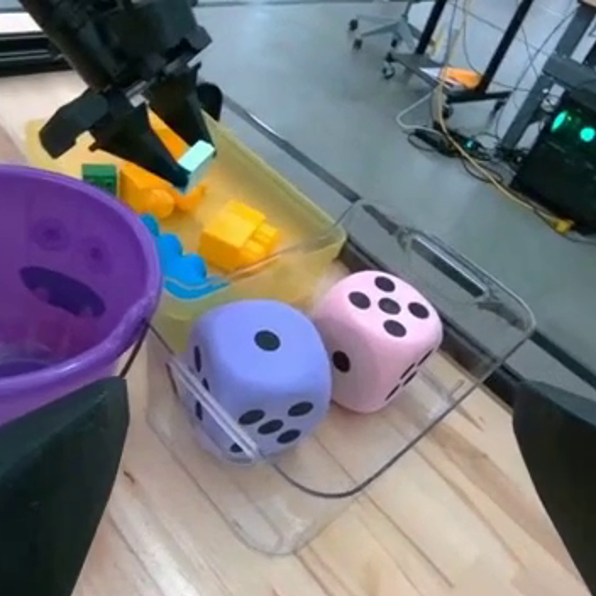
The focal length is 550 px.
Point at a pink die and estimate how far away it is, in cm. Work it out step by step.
Pixel: (376, 319)
Opposite edges: (325, 296), (409, 380)
Size in pixels = √((409 − 325)² + (380 − 296)²) = 119 px
Real size ≈ 8.7 cm
Depth = focal length × real size / size in pixels = 550 × 8.7 / 119 = 40.2 cm
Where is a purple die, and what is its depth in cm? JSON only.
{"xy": [256, 356], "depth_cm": 33.9}
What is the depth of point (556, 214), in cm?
266.4
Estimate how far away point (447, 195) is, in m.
2.60
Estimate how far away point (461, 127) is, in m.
3.12
